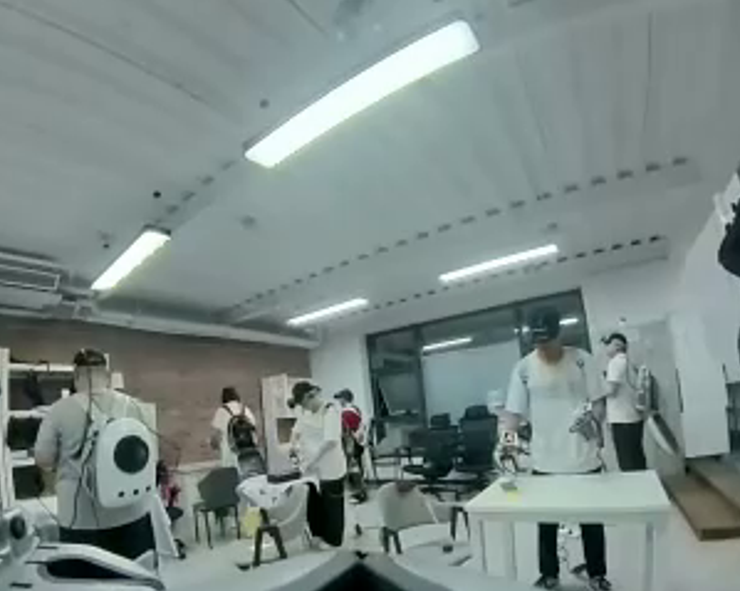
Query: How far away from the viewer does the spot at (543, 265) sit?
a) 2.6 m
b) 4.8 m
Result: b)
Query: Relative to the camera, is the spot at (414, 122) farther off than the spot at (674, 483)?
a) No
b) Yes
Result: a)
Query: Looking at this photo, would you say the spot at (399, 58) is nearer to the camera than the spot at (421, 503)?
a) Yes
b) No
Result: a)
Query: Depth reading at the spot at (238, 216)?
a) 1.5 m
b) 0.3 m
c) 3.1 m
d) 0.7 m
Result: c)
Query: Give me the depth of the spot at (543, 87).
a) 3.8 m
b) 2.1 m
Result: b)
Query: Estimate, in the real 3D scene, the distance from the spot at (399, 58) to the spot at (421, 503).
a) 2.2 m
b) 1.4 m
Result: a)
